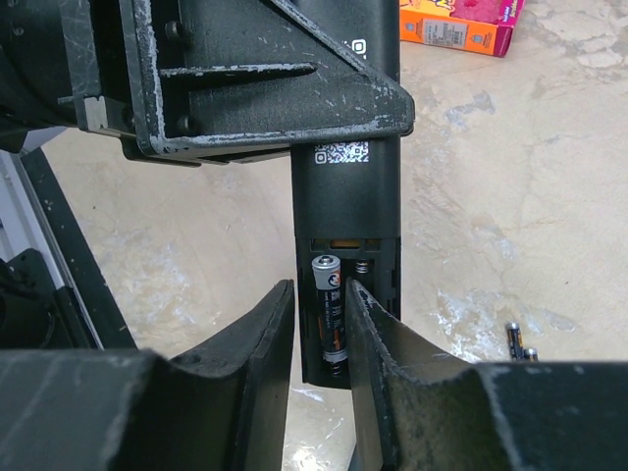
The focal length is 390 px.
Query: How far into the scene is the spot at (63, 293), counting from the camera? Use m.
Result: 0.421 m
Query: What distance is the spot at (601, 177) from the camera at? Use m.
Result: 0.373 m
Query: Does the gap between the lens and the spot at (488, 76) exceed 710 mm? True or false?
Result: false
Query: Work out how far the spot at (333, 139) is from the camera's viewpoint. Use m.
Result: 0.125 m
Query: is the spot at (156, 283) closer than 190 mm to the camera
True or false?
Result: false
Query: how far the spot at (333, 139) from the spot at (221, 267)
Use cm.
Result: 30.7 cm
